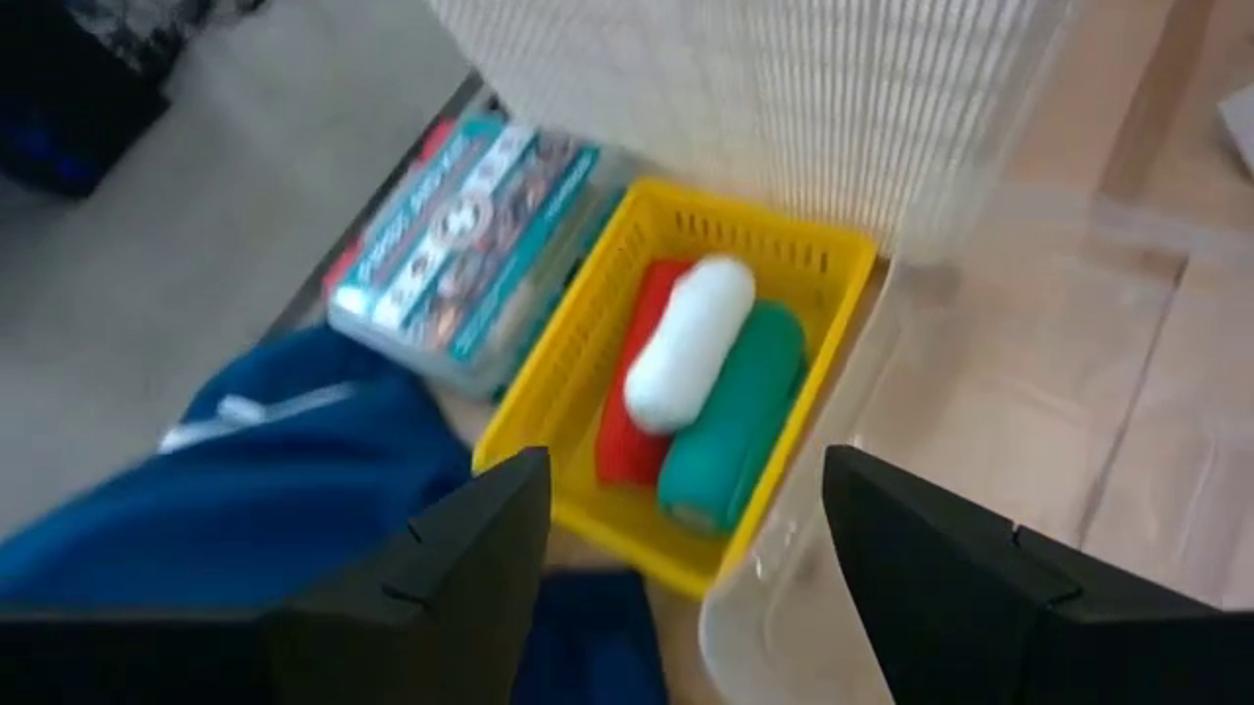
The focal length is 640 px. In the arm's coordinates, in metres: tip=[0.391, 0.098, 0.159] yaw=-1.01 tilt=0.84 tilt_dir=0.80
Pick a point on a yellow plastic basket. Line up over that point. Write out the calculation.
Yellow plastic basket: at (586, 514)
Spot straight below the gripper: (769, 585)
Error right in the picture ≈ -0.067 m
Error up in the picture ≈ 0.025 m
Picture right, in the arm's axes = (cos(yaw), sin(yaw)) = (cos(-1.01), sin(-1.01)) = (0.532, -0.847)
Picture up, in the arm's axes = (-sin(yaw), cos(yaw)) = (0.847, 0.532)
Move = error right × picture right + error up × picture up = -0.067 × (0.532, -0.847) + 0.025 × (0.847, 0.532) = (-0.014, 0.070) m
Target = tip + move = (0.391, 0.098) + (-0.014, 0.070) = (0.377, 0.168) m
Distance to move = √((-0.014)² + 0.070²) = 0.071 m
Already lined up (within 0.02 m)? 0.071 ≥ 0.02, so no
